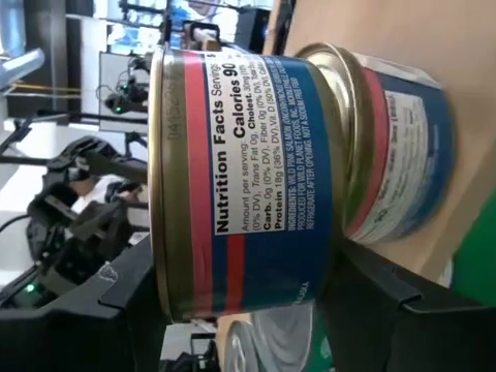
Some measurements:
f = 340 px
the depth move for the silver lid located at (281,323) to reach the can located at (247,156), relative to the camera, is closer
In this shot, the vertical image direction of the can located at (247,156) with respect to the silver lid located at (281,323) is up.
